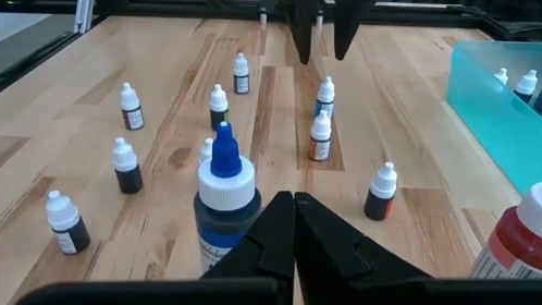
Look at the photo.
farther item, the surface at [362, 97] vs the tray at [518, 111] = The surface at [362, 97].
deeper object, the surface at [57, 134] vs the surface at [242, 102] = The surface at [242, 102].
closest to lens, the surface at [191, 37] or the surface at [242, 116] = The surface at [242, 116].
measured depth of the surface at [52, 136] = 0.353 metres.
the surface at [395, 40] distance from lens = 0.620 metres.
